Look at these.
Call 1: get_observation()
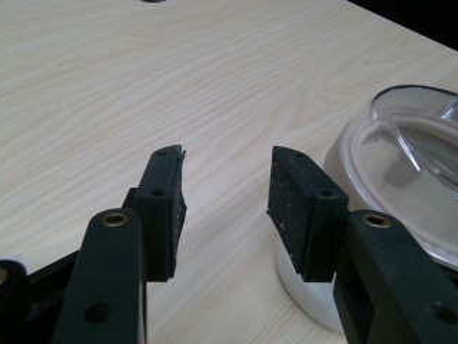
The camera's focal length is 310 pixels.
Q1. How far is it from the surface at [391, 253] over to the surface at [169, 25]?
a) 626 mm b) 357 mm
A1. b

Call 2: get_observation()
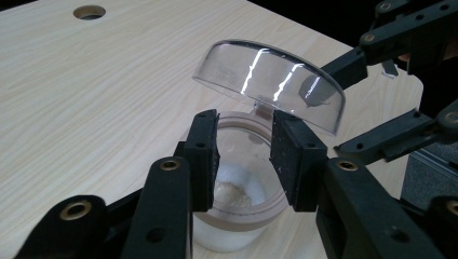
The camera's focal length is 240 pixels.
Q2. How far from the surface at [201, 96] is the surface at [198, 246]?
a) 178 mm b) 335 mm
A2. a

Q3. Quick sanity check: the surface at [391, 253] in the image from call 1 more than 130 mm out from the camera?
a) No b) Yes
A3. a

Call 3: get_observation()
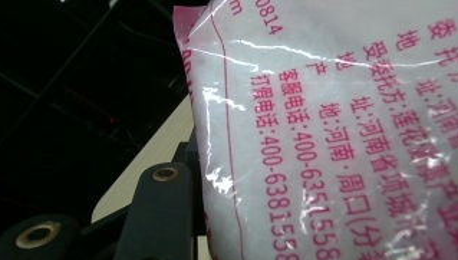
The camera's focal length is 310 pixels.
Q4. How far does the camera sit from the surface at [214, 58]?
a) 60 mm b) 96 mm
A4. b

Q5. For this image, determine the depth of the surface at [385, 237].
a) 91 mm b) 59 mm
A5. b

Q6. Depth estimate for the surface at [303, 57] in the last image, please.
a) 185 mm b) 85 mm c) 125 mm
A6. b

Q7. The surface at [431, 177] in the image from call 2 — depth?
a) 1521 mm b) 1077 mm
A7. b

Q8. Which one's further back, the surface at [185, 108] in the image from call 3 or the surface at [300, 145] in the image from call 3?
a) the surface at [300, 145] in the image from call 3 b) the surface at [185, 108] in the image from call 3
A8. b

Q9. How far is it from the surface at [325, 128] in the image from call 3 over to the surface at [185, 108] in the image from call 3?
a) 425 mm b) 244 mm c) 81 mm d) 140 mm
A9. a

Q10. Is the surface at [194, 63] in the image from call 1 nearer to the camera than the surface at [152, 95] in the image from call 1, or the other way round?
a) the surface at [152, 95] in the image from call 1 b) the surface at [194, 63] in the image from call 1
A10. a

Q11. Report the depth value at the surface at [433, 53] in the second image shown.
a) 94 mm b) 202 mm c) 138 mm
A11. c

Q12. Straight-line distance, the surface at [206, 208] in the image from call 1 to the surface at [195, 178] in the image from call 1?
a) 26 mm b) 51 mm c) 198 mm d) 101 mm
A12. a

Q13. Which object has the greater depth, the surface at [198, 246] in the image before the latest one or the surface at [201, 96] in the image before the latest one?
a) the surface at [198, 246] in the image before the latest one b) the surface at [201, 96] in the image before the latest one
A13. b

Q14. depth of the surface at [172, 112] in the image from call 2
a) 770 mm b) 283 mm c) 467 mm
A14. b

